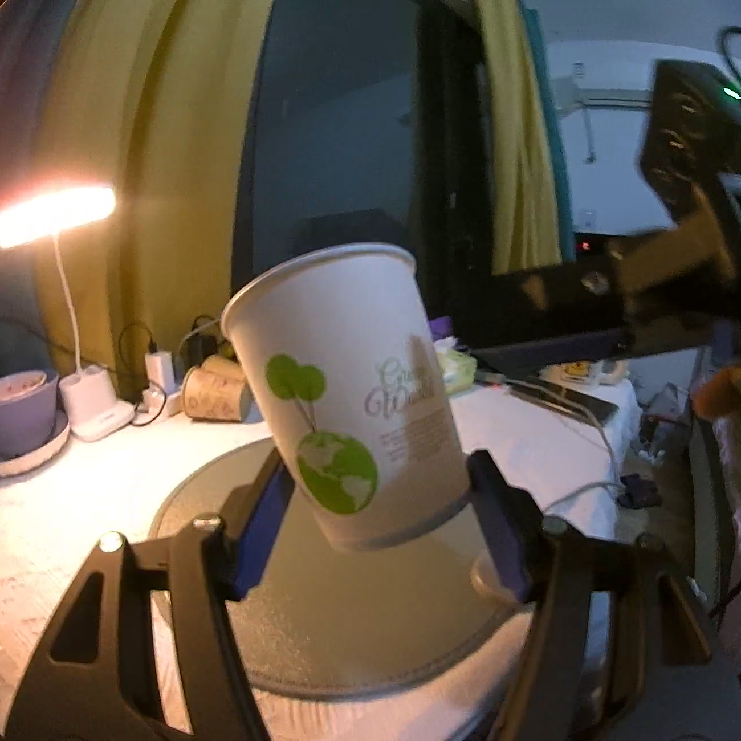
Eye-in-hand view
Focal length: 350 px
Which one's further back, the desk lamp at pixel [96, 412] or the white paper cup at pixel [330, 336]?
The desk lamp.
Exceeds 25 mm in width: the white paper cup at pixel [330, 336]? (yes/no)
Yes.
